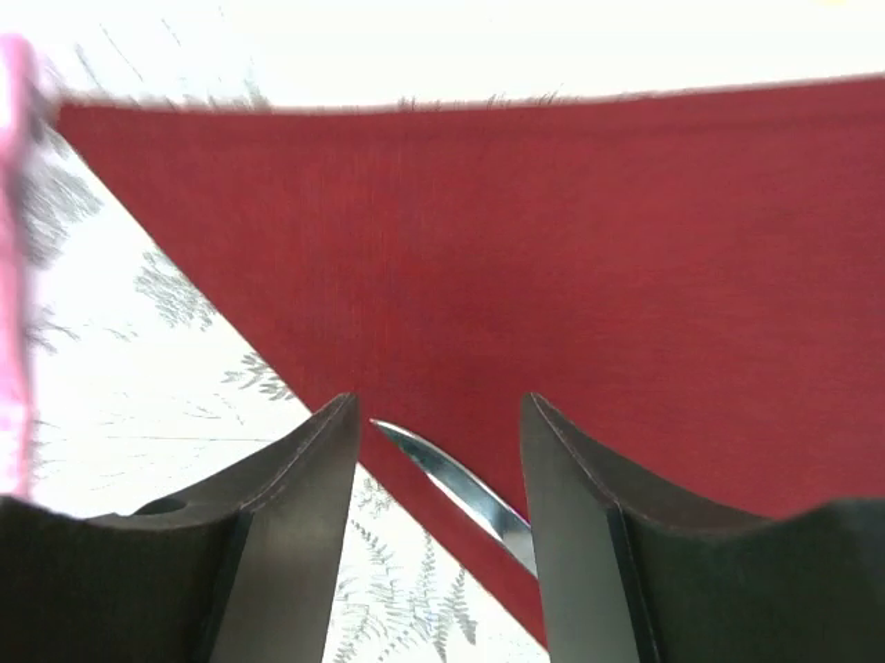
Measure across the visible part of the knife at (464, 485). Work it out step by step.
Real size ~ 1.8 cm
Opposite edges: (452, 499), (475, 475)
Size in the image = sqrt((475 - 452)**2 + (499 - 475)**2) = 33 px
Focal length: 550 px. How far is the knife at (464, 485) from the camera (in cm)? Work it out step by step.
Distance = focal length * real size / size in the image = 550 * 1.8 / 33 = 30.0 cm
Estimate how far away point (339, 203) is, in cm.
28.6
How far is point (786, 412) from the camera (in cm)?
26.1
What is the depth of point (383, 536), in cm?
29.1
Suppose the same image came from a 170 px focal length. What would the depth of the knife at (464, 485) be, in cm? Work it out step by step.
Distance = focal length * real size / size in the image = 170 * 1.8 / 33 = 9.3 cm
